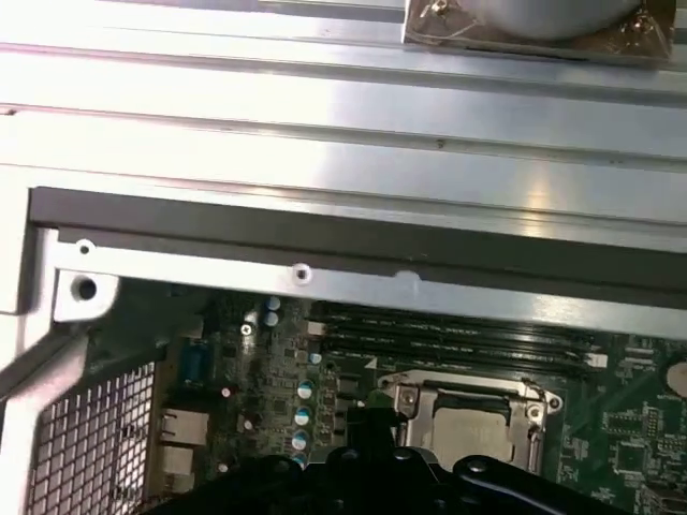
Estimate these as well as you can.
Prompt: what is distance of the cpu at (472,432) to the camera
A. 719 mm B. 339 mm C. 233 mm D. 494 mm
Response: C. 233 mm

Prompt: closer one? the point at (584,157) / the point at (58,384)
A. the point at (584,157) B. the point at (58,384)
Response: B. the point at (58,384)

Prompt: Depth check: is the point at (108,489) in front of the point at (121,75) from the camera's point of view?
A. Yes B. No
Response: A. Yes

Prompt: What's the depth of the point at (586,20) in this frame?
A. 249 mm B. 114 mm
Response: A. 249 mm

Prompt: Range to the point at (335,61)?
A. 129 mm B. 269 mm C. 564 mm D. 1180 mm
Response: B. 269 mm

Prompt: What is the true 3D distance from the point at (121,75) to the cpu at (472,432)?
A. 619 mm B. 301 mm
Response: B. 301 mm

